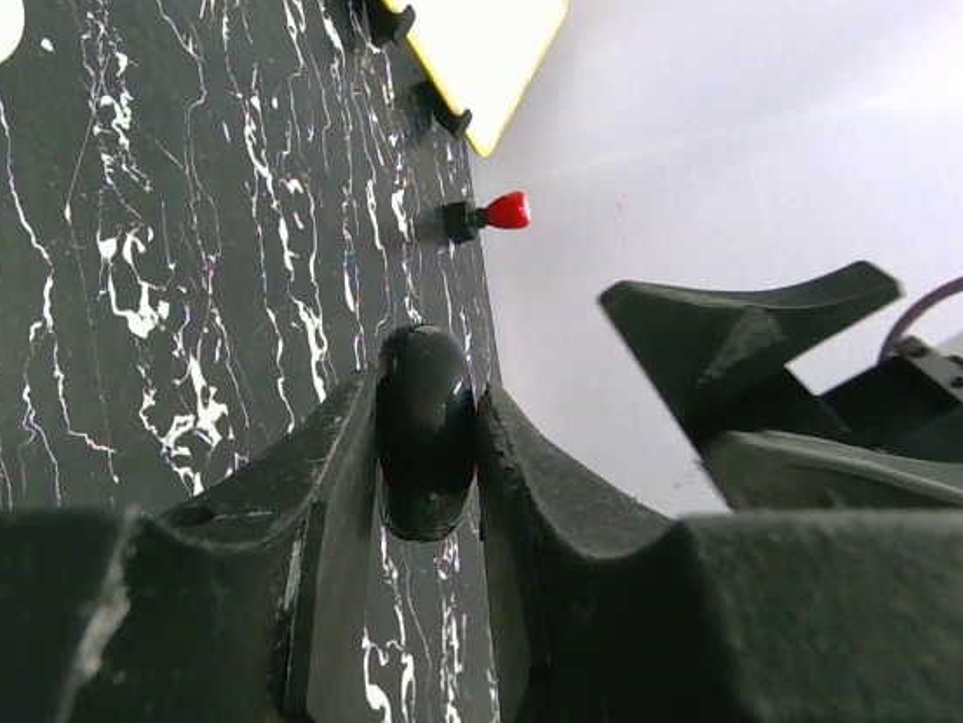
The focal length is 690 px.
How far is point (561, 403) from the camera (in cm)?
76.5
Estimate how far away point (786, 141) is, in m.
0.705
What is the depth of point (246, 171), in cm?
34.7
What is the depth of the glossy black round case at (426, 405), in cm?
14.7
